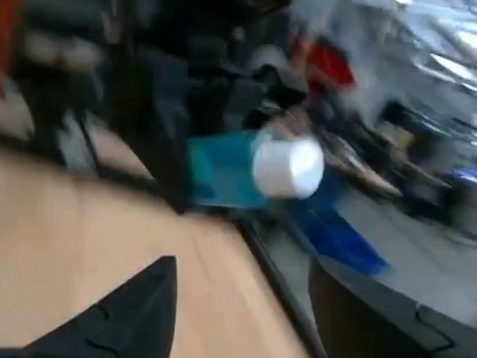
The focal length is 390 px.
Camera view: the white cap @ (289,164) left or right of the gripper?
I'm going with right.
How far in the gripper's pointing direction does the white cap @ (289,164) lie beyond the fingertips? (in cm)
It's 6.2 cm.
